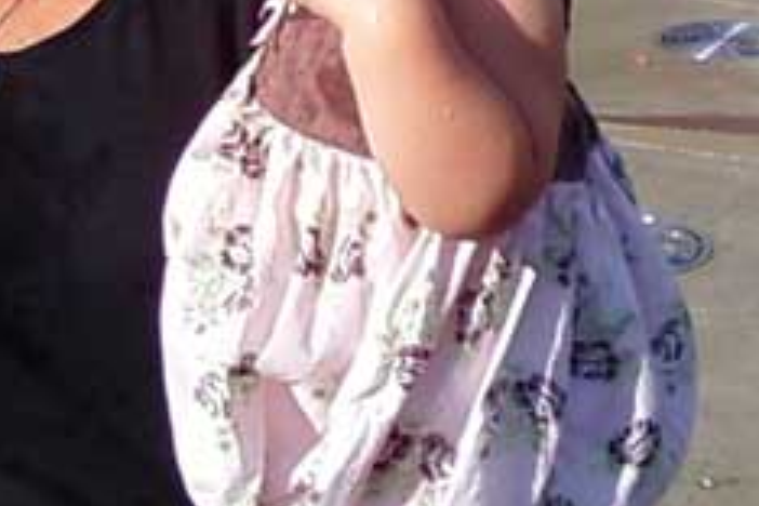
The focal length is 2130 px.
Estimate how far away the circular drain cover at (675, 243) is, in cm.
539.1
